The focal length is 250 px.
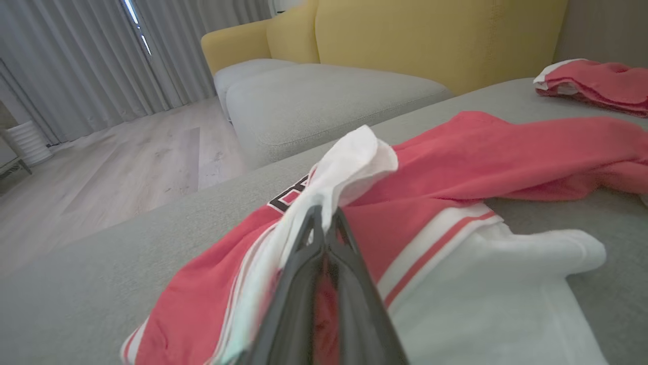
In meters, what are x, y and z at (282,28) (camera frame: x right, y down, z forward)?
(-0.315, -1.248, 1.843)

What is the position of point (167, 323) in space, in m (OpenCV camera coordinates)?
(-0.088, 0.073, 0.135)

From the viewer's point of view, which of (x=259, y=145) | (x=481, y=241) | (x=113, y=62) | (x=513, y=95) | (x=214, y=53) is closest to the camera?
(x=481, y=241)

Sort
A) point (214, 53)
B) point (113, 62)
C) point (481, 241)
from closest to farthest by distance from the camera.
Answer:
point (481, 241), point (214, 53), point (113, 62)

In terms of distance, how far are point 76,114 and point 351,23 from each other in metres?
3.358

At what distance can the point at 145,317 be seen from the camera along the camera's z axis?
6.73 inches

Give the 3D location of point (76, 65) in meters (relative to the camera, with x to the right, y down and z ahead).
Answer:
(-2.663, -1.385, 2.507)

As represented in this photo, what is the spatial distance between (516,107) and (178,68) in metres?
3.521

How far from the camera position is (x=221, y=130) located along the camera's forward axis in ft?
6.061

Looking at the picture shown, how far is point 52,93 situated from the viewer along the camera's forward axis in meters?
2.513

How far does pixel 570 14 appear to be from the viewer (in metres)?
0.587

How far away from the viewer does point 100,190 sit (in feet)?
4.393

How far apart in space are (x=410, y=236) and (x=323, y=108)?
0.533 meters

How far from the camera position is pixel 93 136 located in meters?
2.676

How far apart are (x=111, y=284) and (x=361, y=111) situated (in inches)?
20.90

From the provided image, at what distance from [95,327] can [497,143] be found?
1.111 ft

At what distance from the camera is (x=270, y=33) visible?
2.174 meters

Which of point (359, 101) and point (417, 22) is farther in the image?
point (417, 22)

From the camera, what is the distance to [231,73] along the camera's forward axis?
5.879 feet

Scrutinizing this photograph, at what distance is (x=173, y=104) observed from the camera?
3.039 m

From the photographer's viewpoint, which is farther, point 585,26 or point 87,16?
point 87,16

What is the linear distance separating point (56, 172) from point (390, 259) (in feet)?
8.900

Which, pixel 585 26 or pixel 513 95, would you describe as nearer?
pixel 513 95
